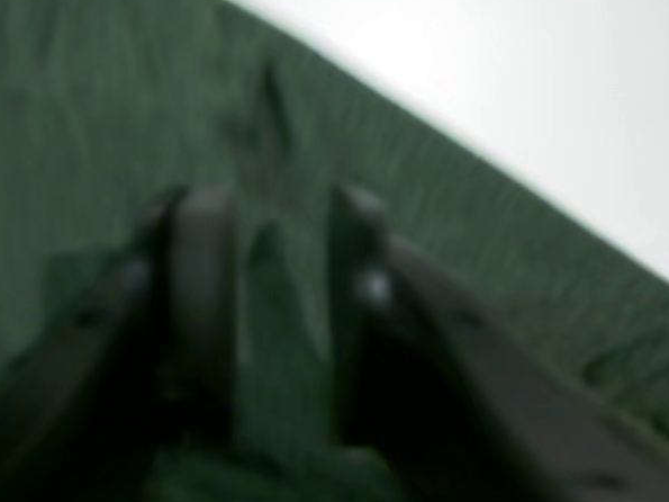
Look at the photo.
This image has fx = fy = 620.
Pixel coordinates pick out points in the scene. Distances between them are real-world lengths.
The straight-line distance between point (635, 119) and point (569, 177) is 26 millimeters.
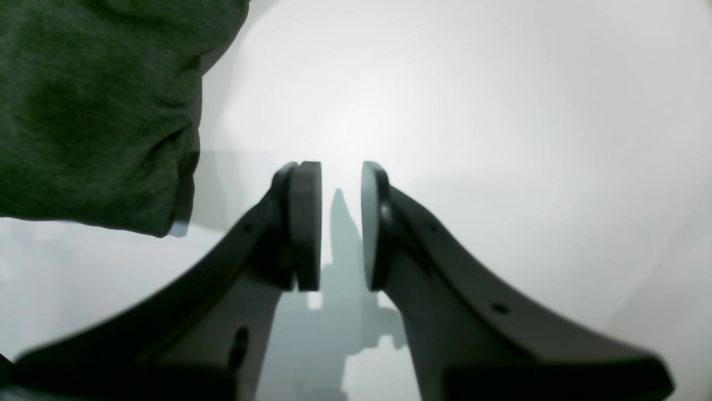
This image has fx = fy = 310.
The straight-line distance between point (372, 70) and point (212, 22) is 81 millimeters.
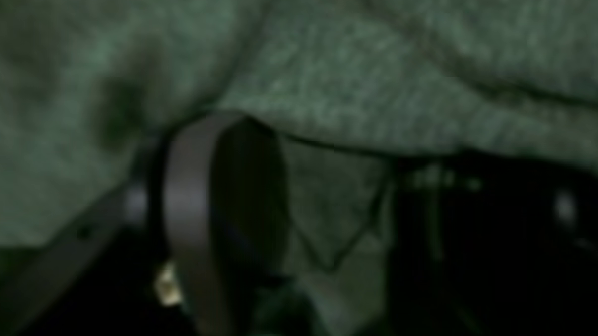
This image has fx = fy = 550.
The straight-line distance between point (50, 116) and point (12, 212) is 22 millimeters.
